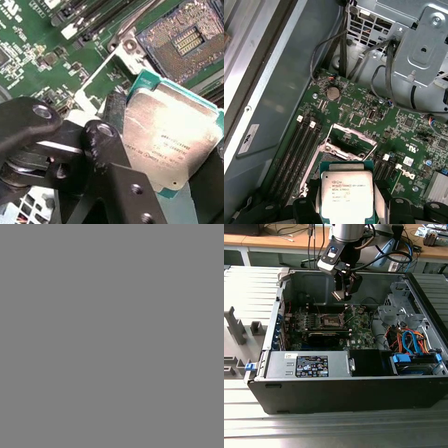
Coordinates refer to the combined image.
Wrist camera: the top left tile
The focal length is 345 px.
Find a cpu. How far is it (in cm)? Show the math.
Location: (169, 143)
Opposite edges: (124, 110), (205, 159)
Apparent span = √((205 - 124)² + (159 - 110)²) = 95 px
Real span ≈ 4.1 cm
Depth = focal length × real span / apparent span = 345 × 4.1 / 95 = 14.9 cm
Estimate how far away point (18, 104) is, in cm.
10.4
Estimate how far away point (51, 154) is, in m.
0.11
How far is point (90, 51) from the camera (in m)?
0.26
